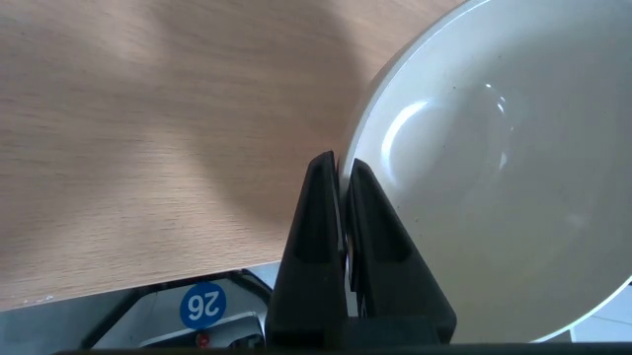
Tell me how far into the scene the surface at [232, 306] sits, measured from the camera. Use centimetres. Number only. 69.2
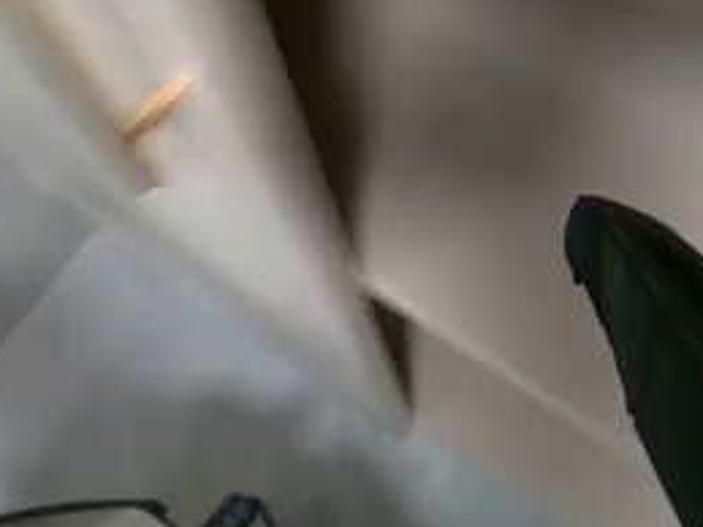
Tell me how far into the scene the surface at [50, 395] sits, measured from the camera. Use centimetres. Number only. 89.9
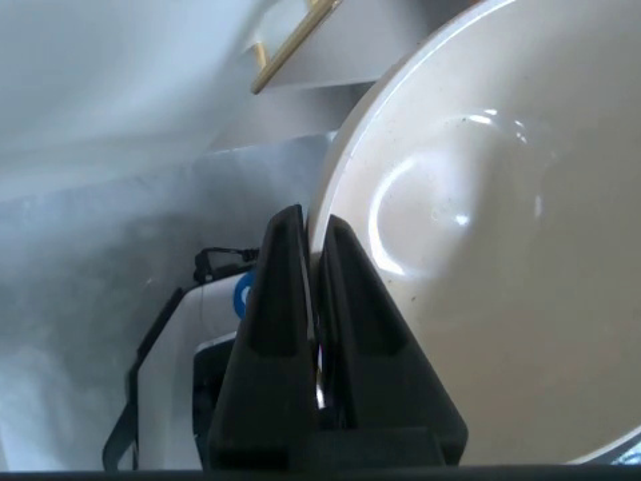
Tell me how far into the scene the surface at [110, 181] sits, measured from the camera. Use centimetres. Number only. 75.3
